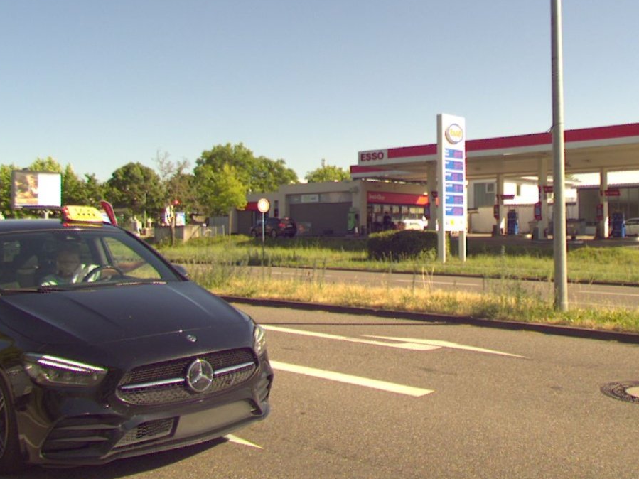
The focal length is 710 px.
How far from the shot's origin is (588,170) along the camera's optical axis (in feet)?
154

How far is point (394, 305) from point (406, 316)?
0.47 metres

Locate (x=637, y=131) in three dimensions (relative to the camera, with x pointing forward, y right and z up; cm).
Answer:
(3290, 1528, 500)

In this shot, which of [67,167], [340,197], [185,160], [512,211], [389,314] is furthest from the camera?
[67,167]

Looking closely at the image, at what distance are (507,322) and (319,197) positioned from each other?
48.8m

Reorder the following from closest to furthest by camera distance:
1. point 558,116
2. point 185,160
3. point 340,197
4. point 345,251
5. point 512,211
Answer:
point 558,116
point 345,251
point 185,160
point 340,197
point 512,211

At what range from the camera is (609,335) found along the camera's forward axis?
8.45 m

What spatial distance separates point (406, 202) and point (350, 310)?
158 ft

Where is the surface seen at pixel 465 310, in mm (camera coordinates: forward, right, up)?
(10171, 2123, -1000)

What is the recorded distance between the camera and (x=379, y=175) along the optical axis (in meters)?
53.0

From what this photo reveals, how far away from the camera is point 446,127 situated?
30830mm

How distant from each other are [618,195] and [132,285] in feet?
150

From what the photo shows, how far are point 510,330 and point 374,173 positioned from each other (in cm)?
4453

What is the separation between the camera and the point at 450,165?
3118 centimetres

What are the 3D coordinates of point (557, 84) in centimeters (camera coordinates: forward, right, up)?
(959, 332, 209)

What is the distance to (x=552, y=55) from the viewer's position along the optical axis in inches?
377

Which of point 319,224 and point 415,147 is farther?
point 319,224

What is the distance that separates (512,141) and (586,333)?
30555mm

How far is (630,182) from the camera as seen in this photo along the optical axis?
5749 cm

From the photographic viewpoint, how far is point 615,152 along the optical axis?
36.9 metres

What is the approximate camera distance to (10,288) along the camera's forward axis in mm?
4849

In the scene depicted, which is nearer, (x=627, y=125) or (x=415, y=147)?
(x=627, y=125)

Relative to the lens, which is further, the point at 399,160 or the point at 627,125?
the point at 399,160
